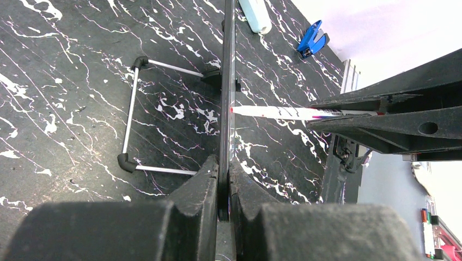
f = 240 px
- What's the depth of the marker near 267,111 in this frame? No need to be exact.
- Estimated at 191 millimetres.
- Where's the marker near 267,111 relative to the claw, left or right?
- From what I can see, right.
